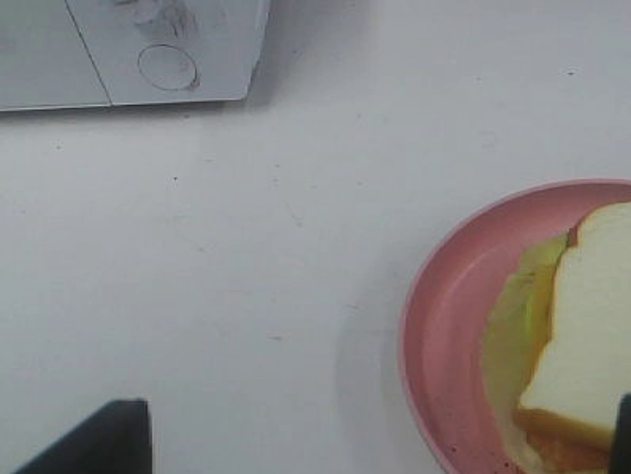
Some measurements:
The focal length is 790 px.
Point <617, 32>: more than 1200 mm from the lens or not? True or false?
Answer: false
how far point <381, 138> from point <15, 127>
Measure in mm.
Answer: 257
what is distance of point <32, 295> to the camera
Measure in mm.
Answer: 474
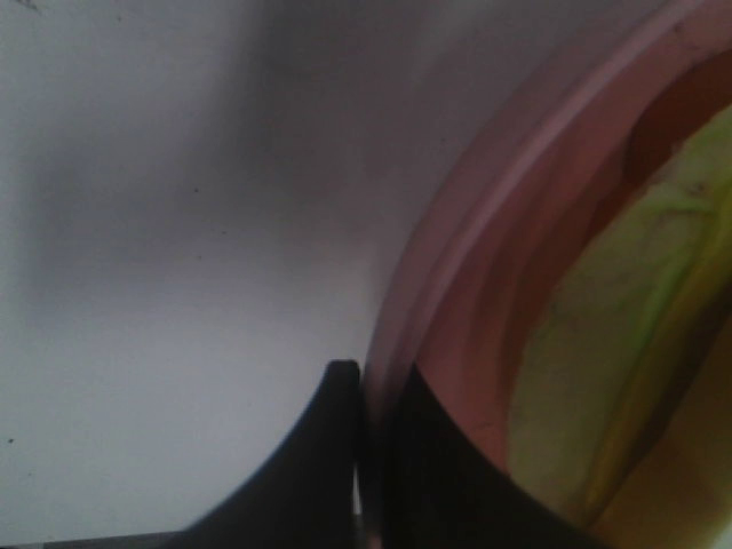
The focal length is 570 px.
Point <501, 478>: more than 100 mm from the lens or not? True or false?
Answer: false
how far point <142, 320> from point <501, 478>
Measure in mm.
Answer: 119
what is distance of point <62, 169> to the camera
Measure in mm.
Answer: 136
